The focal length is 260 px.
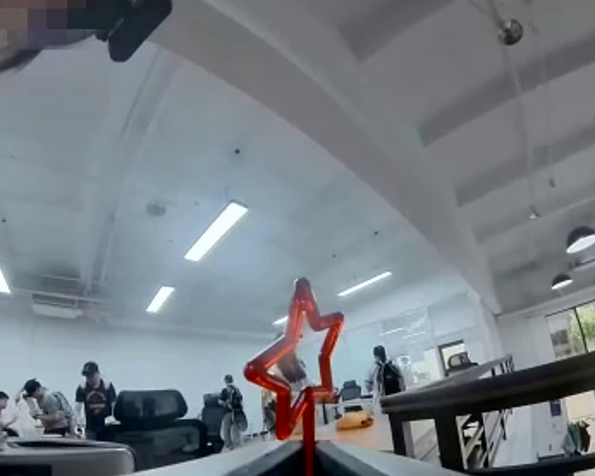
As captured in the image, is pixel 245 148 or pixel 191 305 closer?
pixel 245 148

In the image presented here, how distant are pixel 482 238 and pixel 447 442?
5.729 m

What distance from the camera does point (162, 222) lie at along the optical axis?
3927mm

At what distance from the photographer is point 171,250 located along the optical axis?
4.497 metres

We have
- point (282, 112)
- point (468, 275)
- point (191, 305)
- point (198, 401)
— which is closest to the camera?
point (282, 112)

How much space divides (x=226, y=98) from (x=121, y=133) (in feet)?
3.622

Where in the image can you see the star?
(293,353)

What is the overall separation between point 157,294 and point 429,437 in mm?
4432

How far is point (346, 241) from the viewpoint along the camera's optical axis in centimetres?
524.1

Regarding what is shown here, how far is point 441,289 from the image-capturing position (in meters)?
5.156

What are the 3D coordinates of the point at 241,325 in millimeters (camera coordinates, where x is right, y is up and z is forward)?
(-1502, -2244, 6480)

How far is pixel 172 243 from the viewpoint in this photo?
439.4cm

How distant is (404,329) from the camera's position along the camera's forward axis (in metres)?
5.270

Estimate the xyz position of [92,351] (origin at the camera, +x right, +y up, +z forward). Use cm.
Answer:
(-416.2, -196.9, 410.8)

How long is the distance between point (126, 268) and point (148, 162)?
2.556 metres

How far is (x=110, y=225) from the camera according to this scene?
11.341ft

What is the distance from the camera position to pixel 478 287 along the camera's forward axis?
383.6 centimetres

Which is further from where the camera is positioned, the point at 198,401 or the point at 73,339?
the point at 198,401
